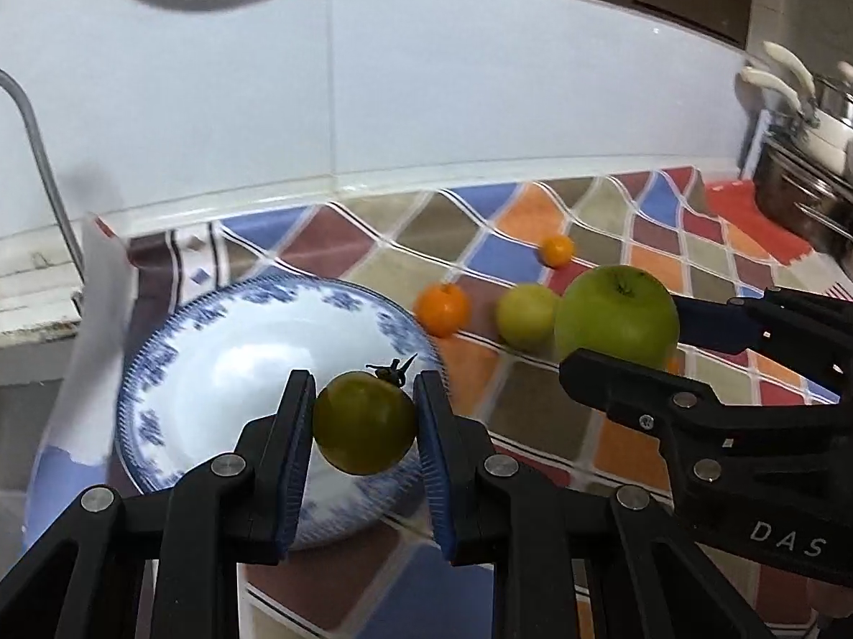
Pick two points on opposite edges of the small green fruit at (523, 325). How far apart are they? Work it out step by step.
True span ~ 4.8 cm
Opposite edges: (520, 349), (530, 283)
Apparent span = sqrt((530 - 520)**2 + (349 - 283)**2) = 67 px
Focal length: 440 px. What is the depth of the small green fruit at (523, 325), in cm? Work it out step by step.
Depth = focal length * true span / apparent span = 440 * 4.8 / 67 = 31.5 cm
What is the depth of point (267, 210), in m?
0.393
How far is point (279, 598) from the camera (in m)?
0.175
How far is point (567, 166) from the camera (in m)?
0.468
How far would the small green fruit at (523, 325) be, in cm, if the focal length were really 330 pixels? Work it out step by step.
Depth = focal length * true span / apparent span = 330 * 4.8 / 67 = 23.6 cm
